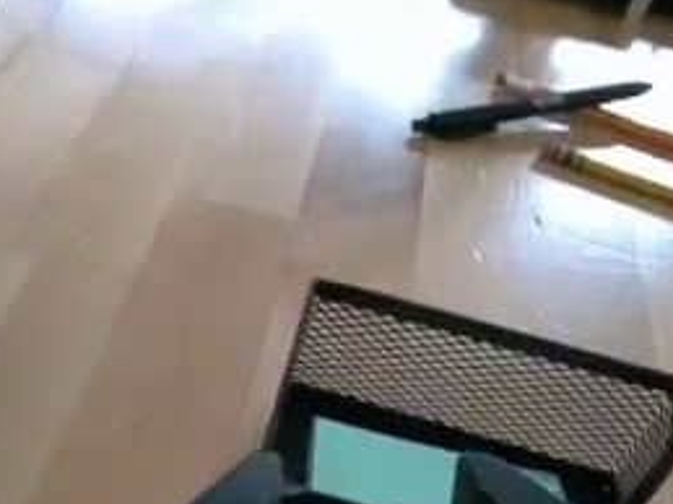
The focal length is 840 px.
[INFO] the organizer near (489, 429) depth estimate: 250 millimetres.
[INFO] the spot at pixel (650, 442) distance from lens: 237 millimetres.
[INFO] which nearer the spot at pixel (554, 61) or the spot at pixel (266, 414): The spot at pixel (266, 414).
[INFO] camera-nearest of the spot at pixel (666, 235) and the spot at pixel (580, 401): The spot at pixel (580, 401).
[INFO] d(the spot at pixel (580, 401), the spot at pixel (484, 313)): 85 millimetres.
[INFO] the spot at pixel (292, 274) z distance from camera: 314 millimetres.
[INFO] Euclidean distance the spot at pixel (266, 414) to the organizer near (489, 429): 68 millimetres.
[INFO] camera depth of the spot at pixel (484, 313): 321 millimetres.
